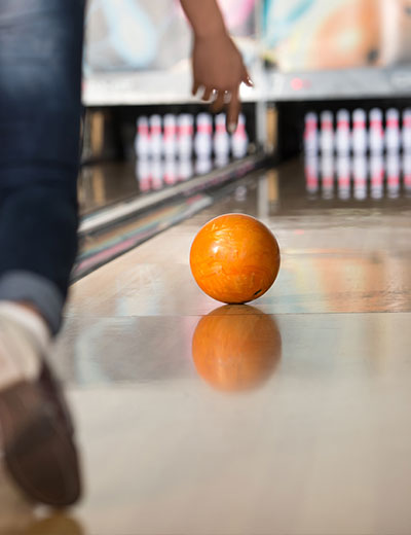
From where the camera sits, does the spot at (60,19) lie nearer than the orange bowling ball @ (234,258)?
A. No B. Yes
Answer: B
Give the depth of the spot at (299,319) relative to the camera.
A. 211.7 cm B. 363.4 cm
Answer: B
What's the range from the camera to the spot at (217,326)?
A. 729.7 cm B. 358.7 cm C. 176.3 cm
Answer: B
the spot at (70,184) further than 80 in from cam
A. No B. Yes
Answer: B
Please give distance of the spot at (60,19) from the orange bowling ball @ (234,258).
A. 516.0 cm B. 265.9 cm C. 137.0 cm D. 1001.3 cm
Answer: C
